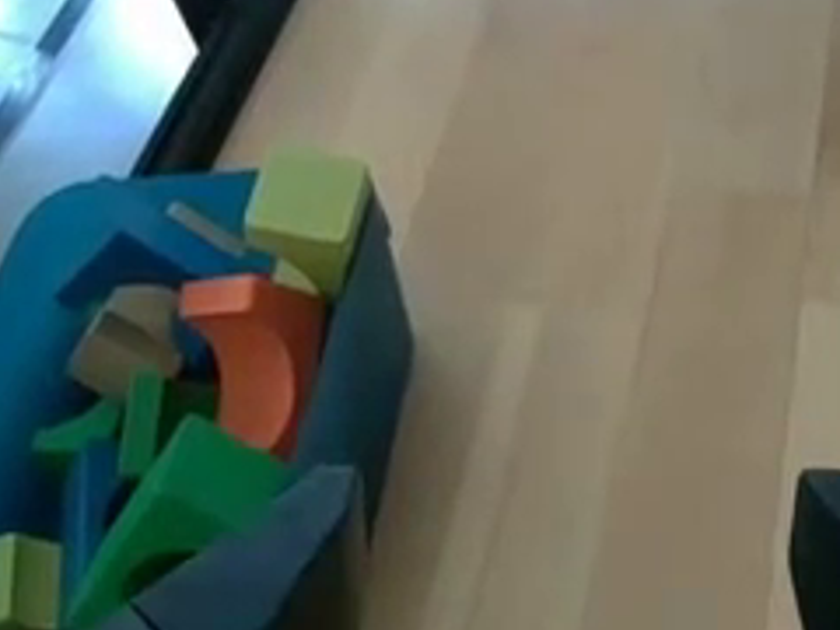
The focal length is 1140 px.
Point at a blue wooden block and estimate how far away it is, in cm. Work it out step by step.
Position in the image: (92, 481)
Edges: (63, 588), (102, 442)
Size in the image = sqrt((102 - 63)^2 + (588 - 442)^2) = 151 px
Actual size ≈ 4.5 cm
Depth = focal length * actual size / size in the image = 1140 * 4.5 / 151 = 34.0 cm
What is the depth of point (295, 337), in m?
0.31
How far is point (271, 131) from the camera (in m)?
0.48
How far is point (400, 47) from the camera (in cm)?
48.8
